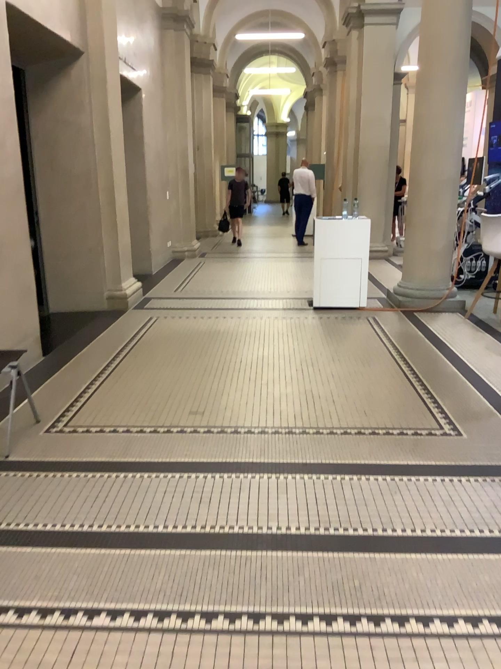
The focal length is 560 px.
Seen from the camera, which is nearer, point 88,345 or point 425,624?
point 425,624

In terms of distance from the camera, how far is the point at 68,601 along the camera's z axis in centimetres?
196

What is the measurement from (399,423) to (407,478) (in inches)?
25.1

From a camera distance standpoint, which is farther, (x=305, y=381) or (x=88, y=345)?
(x=88, y=345)

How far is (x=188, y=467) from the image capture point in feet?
9.42

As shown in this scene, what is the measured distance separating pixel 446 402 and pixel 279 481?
1496 mm

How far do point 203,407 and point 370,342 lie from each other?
6.45ft

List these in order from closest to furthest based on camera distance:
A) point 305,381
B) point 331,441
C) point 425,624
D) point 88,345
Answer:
point 425,624 → point 331,441 → point 305,381 → point 88,345

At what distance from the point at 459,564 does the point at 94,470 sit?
5.76 feet

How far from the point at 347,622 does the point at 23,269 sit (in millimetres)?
3428

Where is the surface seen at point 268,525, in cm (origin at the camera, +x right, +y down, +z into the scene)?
(8, 85, 239)

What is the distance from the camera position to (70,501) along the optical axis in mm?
2570

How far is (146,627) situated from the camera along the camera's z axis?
184 cm

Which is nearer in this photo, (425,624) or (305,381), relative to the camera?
(425,624)

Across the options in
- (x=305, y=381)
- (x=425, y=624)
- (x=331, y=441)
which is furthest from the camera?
(x=305, y=381)

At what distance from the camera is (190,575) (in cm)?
209

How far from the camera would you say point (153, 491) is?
105 inches

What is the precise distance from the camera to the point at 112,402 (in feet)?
12.2

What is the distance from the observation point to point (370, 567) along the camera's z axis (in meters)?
2.12

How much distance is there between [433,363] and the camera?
444cm

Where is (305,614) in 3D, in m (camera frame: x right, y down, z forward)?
(0.19, 0.97, 1.89)

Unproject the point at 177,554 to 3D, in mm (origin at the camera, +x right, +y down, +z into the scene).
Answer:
(-284, 894, 2205)

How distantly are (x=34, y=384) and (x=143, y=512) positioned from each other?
201cm
